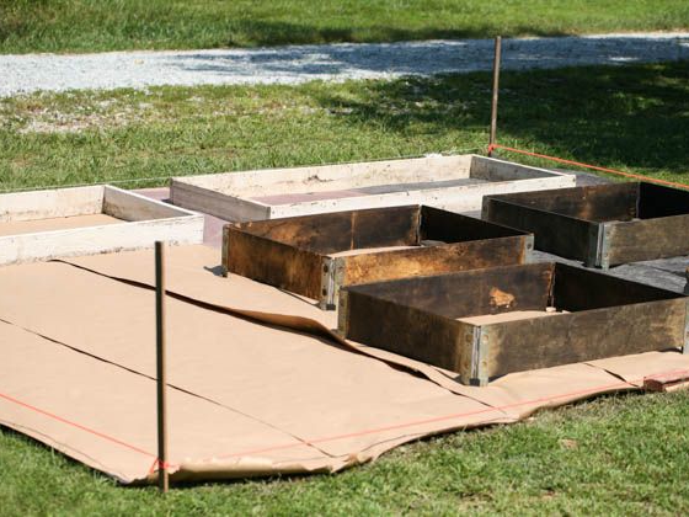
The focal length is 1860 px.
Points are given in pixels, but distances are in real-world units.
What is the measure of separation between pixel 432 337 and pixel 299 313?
4.93 ft

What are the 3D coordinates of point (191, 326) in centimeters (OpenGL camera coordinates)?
(-80, -36, -969)

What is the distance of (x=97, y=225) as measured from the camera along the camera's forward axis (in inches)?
480

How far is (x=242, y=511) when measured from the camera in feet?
22.0

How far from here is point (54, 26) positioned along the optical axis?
24839 mm

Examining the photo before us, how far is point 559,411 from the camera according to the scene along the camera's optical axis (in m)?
8.27

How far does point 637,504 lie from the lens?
22.7 ft

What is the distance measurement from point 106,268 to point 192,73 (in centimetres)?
1030

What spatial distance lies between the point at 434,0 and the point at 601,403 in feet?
80.2

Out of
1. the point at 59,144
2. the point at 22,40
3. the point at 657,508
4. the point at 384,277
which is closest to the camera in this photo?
the point at 657,508

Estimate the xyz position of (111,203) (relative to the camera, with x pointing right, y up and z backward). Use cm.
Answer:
(-165, 39, -1316)

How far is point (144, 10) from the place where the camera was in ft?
89.4

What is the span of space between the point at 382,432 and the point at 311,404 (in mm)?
548

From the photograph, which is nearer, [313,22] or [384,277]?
[384,277]

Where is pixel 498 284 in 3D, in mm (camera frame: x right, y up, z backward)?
(844, -145, -10182)

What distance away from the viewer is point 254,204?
12387 millimetres

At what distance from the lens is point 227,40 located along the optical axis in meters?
25.4

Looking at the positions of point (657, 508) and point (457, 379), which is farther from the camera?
point (457, 379)

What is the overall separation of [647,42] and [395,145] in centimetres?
1315

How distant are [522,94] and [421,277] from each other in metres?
12.2

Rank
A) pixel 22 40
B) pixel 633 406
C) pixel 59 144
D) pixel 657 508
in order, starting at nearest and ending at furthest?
pixel 657 508 → pixel 633 406 → pixel 59 144 → pixel 22 40

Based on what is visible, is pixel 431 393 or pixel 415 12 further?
pixel 415 12

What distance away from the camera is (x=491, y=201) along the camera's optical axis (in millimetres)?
12549
